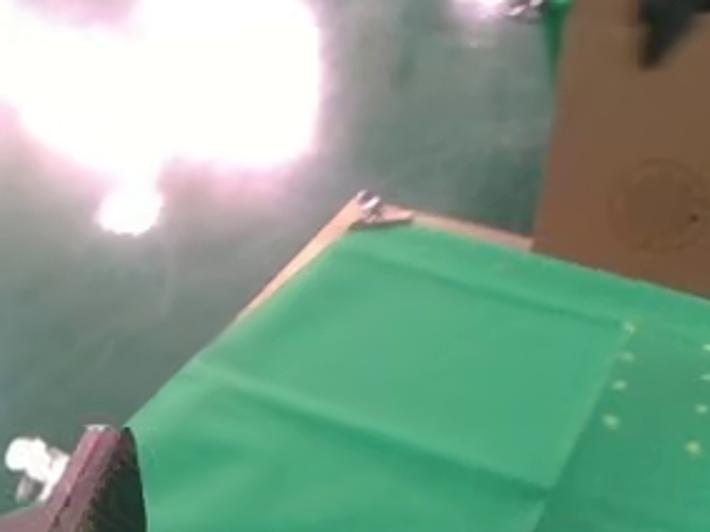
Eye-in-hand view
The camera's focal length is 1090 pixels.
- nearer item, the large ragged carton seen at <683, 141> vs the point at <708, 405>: the point at <708, 405>
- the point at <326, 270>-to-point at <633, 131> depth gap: 71.5 centimeters
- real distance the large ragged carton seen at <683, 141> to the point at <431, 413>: 101.7 centimeters
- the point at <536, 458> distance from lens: 84.6 centimeters
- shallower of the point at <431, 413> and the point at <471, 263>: the point at <431, 413>
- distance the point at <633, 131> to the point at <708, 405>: 90.2 centimeters
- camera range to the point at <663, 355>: 99.3 centimeters
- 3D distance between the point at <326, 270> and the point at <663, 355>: 32.6 centimeters
